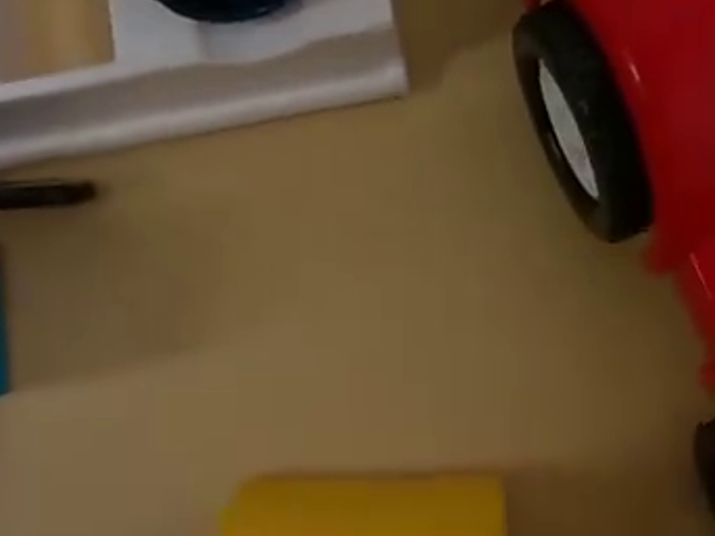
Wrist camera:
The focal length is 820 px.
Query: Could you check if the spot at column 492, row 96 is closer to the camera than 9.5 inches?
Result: yes
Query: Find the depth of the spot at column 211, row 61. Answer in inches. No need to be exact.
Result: The distance between the camera and the spot at column 211, row 61 comes out to 4 inches.
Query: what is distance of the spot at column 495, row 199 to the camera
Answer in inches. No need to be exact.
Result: Along the camera's viewing axis, the spot at column 495, row 199 is 4 inches out.
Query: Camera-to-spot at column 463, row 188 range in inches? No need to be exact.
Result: The camera is separated from the spot at column 463, row 188 by 4 inches.
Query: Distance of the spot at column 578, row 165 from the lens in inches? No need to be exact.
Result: The range from the camera to the spot at column 578, row 165 is 3 inches.
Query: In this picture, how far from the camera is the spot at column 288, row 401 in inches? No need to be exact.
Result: The picture puts the spot at column 288, row 401 at a depth of 4 inches.
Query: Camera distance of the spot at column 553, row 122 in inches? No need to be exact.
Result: The z-distance from the camera to the spot at column 553, row 122 is 4 inches.
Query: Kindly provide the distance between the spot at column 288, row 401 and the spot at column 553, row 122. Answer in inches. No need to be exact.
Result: The spot at column 553, row 122 lies at a distance from the spot at column 288, row 401 of about 2 inches.
